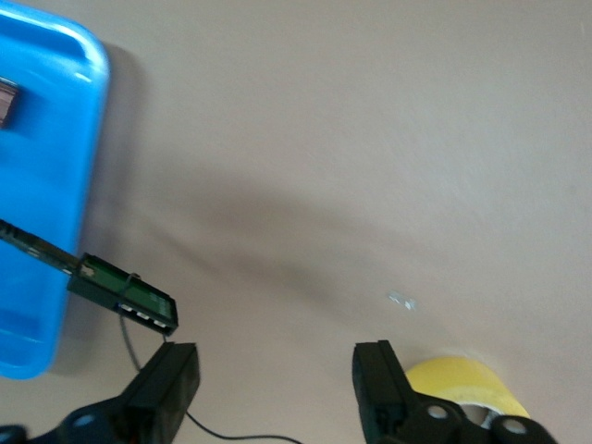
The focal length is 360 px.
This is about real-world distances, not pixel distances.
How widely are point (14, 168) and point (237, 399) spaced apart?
313 millimetres

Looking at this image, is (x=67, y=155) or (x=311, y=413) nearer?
(x=67, y=155)

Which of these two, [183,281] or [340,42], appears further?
[183,281]

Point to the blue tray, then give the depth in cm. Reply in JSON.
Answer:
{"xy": [37, 185], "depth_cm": 34.2}

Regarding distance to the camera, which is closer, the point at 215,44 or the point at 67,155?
the point at 215,44

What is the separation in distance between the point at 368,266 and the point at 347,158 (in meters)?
0.101

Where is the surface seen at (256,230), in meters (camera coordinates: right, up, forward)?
(-0.039, -0.004, 0.335)

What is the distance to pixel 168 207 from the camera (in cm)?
33.7

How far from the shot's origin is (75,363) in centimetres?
37.0

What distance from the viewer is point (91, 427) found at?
9.2 centimetres

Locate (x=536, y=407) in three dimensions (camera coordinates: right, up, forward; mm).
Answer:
(226, -173, 339)

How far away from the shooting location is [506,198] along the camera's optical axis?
312 mm

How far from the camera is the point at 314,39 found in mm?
305

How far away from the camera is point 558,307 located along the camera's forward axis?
0.323 meters

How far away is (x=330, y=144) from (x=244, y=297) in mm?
164

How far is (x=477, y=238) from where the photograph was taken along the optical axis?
32.0cm

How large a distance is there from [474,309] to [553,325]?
0.237ft

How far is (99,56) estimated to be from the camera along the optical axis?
290mm
